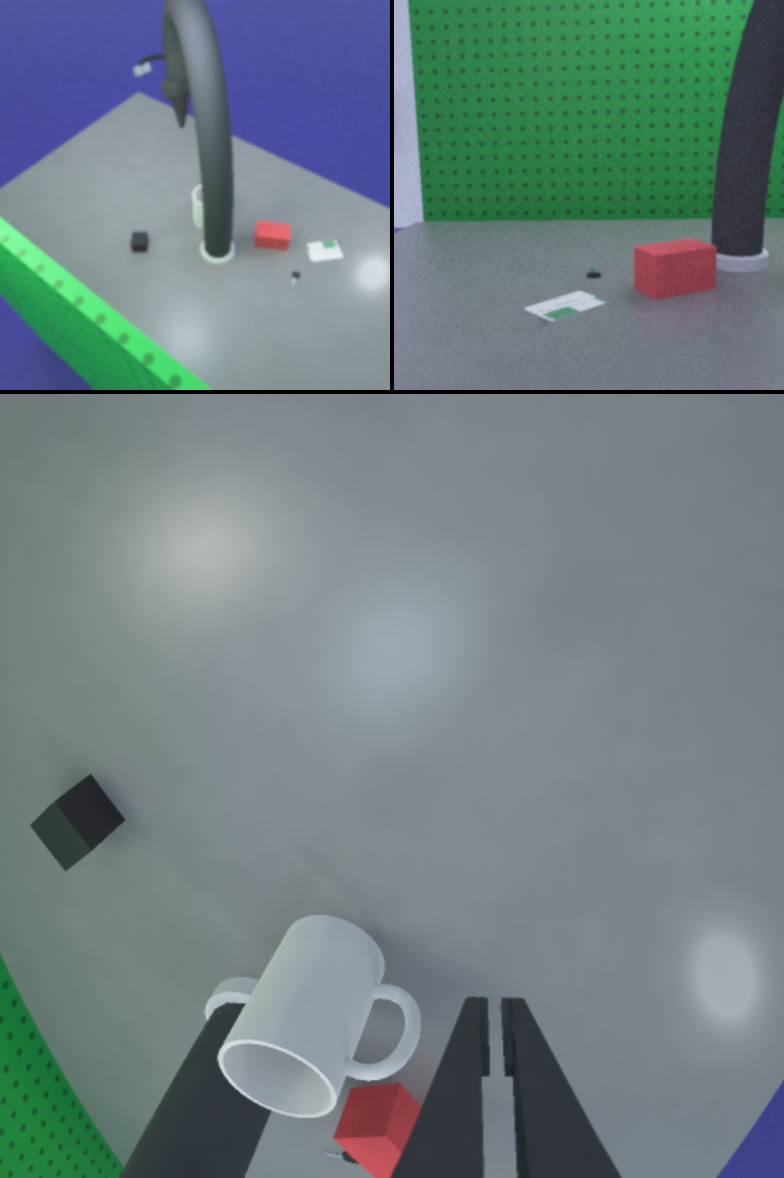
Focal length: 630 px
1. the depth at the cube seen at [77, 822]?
38.7 centimeters
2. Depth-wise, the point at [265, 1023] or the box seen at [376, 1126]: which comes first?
the point at [265, 1023]
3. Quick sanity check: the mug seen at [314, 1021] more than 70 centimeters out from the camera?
no
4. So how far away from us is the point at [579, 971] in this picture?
38.3 centimeters
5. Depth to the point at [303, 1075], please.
37.4 centimeters
